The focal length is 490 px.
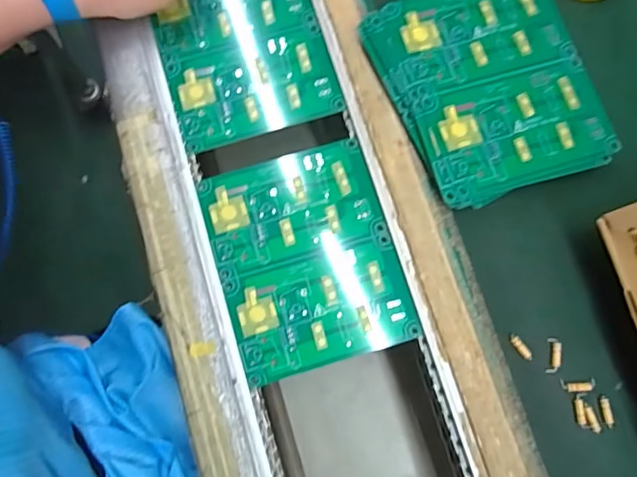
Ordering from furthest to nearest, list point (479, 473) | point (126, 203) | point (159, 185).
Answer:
point (126, 203) > point (159, 185) > point (479, 473)

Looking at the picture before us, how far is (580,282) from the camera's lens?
1.243ft

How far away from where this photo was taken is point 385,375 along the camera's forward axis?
469 millimetres

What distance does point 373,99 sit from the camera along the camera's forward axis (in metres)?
0.41

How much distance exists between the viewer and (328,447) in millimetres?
446

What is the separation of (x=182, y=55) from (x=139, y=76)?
1.68 inches

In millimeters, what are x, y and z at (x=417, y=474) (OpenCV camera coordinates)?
(92, 222, 450)

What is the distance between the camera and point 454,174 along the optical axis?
0.37m

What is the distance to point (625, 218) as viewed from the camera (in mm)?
334

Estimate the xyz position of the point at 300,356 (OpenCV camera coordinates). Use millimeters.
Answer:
(-13, 91, 367)

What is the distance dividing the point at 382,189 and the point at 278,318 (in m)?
0.13

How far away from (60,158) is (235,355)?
40.01 inches

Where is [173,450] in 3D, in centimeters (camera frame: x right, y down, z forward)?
(-14.2, 20.9, 46.8)

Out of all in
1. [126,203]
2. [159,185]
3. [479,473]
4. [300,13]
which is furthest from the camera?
[126,203]

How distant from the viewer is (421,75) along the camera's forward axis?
38.9 cm

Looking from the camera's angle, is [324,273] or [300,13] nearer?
[324,273]

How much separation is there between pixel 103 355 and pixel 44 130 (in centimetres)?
90.2

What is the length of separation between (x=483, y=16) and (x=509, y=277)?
21.0 centimetres

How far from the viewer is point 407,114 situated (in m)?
0.39

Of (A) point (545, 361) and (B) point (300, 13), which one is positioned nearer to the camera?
(A) point (545, 361)

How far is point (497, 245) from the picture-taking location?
38.0 cm

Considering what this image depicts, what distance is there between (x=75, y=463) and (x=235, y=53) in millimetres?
346

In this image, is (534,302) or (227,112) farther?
(227,112)
